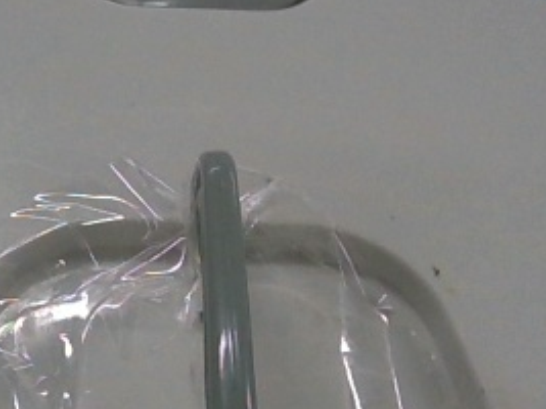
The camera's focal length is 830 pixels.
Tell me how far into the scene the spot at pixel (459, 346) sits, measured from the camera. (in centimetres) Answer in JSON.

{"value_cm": 15.5}

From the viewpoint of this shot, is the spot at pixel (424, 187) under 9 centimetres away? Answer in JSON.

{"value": false}

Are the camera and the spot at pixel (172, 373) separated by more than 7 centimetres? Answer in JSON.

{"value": true}

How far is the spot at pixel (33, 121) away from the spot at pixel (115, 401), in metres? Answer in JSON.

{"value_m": 0.071}

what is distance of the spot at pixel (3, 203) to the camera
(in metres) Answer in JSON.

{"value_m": 0.159}

